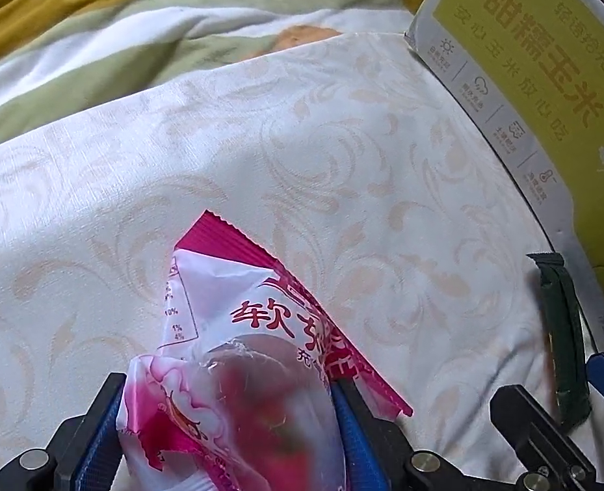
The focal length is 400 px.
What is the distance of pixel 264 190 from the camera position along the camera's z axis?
0.160m

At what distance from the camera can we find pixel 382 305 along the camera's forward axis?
0.519 ft

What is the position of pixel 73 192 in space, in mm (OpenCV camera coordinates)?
(-85, -22, 133)

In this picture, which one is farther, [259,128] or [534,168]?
[534,168]

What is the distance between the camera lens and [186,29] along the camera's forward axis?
1.368ft

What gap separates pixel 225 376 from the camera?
75 millimetres

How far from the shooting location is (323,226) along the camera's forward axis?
0.535 ft

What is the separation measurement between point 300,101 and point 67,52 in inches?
12.96

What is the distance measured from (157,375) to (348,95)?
17.7 centimetres

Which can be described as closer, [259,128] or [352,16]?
[259,128]

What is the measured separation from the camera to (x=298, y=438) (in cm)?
7.9

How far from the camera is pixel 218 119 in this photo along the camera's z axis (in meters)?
0.171

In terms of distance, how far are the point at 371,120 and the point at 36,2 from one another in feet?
1.574

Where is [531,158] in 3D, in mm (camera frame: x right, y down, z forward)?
(142, -55, 213)

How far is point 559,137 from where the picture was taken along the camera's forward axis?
18.9 cm

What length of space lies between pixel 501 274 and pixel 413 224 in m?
0.058

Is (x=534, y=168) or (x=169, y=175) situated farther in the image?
(x=534, y=168)
